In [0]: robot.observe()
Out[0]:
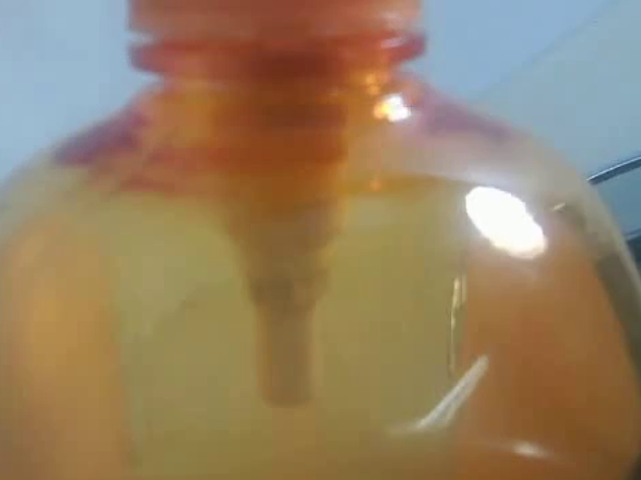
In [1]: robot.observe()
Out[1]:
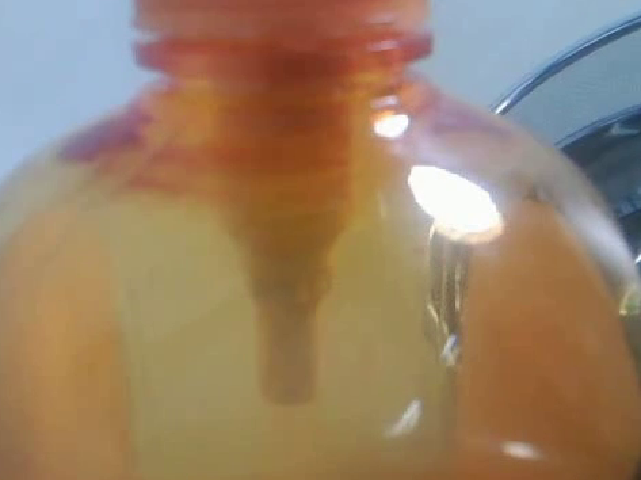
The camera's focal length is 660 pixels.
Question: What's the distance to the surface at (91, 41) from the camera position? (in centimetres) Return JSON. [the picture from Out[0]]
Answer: {"value_cm": 42}

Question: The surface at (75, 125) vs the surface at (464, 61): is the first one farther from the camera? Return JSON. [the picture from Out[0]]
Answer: {"value": false}

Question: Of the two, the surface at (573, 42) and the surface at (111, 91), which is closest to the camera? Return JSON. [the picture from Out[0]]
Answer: {"value": "surface at (111, 91)"}

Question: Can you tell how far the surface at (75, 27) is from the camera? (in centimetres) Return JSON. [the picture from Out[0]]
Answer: {"value_cm": 42}

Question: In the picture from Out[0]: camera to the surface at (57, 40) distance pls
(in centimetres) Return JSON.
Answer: {"value_cm": 41}

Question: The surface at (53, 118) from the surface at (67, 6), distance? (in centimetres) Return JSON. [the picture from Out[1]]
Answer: {"value_cm": 7}

